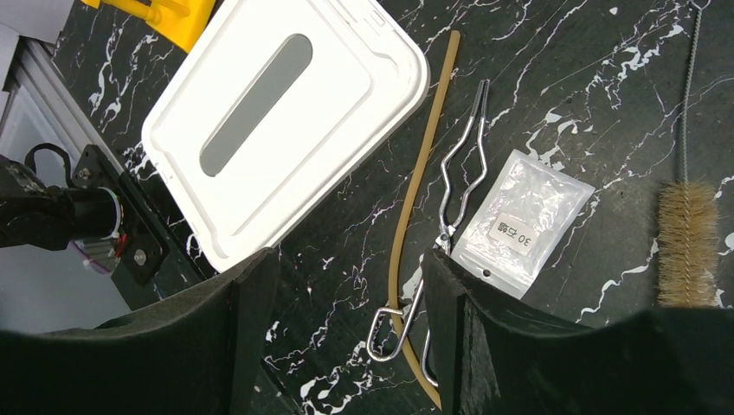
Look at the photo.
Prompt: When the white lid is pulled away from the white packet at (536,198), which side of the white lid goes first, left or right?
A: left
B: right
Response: A: left

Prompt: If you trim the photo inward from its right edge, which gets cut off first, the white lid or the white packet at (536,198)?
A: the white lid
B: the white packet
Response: B: the white packet

